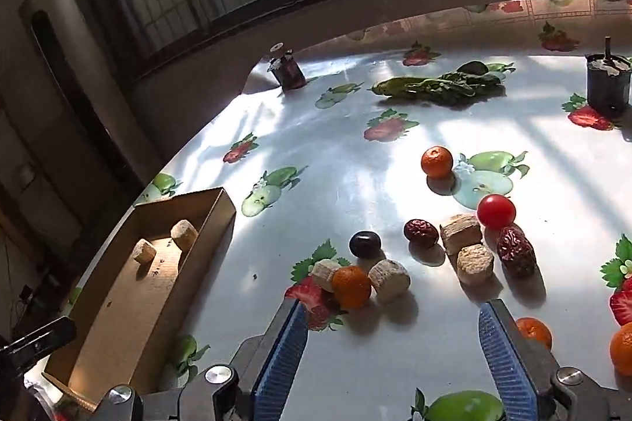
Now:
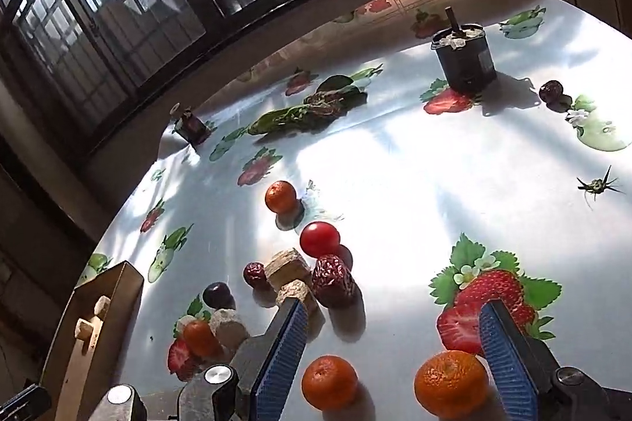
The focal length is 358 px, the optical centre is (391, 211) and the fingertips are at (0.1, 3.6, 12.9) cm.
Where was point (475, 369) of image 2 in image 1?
out of view
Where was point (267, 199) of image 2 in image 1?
[425, 160]
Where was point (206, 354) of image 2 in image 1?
[351, 304]
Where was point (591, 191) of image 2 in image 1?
out of view
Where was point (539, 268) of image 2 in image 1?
out of view
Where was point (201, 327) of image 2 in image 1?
[355, 274]
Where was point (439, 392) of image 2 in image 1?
out of view
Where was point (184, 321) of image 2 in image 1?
[329, 265]
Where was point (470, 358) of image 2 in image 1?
out of view
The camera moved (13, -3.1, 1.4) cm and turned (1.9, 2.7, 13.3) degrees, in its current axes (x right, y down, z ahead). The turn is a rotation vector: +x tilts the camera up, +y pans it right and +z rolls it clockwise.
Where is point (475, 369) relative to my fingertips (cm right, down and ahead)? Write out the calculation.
In image 1: out of view, so can't triangulate
Estimated depth ≈ 15.2 cm
Right of the camera ≈ 3.9 cm
Down from the camera ≈ 7.4 cm
Offset = (right, down, depth) - fingertips = (3.9, 7.4, 15.2) - (0.1, 3.6, 12.9) = (3.8, 3.8, 2.3) cm
Between the fingers? no
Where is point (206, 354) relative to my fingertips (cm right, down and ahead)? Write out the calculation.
In image 1: (351, 304)
Lens distortion: too large to triangulate
Estimated depth ≈ 24.7 cm
Right of the camera ≈ -15.0 cm
Down from the camera ≈ 11.6 cm
Offset = (right, down, depth) - fingertips = (-15.0, 11.6, 24.7) - (0.1, 3.6, 12.9) = (-15.1, 8.0, 11.8) cm
Between the fingers? no
